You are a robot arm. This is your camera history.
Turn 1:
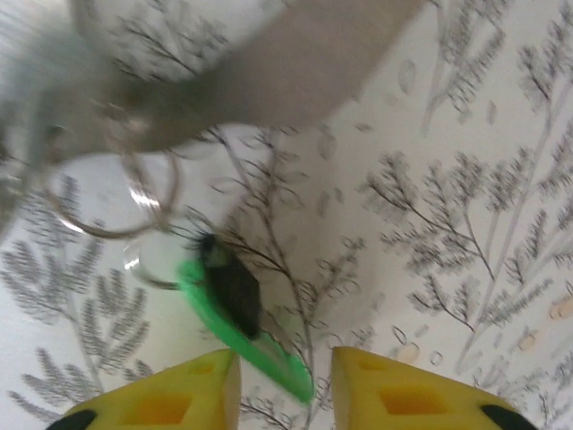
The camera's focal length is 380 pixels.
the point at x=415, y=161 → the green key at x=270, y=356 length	2.4 in
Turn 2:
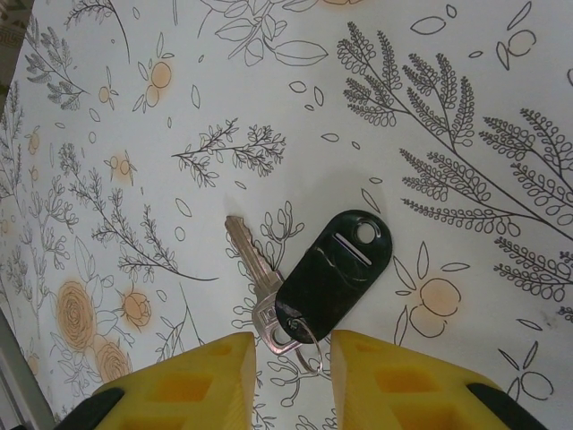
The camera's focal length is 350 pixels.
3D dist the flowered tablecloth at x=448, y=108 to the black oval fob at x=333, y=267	2.2 in
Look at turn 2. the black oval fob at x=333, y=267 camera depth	4.2 in
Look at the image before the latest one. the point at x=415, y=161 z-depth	3.7 in
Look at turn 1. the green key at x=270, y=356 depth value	3.8 in
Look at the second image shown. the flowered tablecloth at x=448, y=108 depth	3.7 in
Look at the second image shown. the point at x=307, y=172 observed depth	4.6 in
